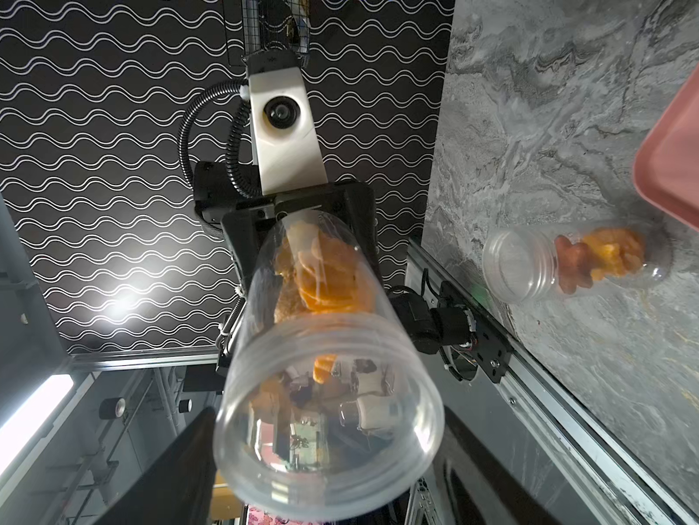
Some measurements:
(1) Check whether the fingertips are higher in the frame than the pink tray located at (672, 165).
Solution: No.
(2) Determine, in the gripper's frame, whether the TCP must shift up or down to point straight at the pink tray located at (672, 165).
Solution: Up.
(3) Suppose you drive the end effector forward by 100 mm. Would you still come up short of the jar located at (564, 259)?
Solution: Yes.
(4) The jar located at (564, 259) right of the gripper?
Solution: Yes.
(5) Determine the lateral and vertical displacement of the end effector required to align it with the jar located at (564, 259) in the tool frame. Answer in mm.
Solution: Right 208 mm, down 29 mm.
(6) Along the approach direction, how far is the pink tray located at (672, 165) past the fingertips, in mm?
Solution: Around 186 mm.
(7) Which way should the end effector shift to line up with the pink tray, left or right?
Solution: Right.
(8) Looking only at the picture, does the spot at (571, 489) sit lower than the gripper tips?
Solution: Yes.
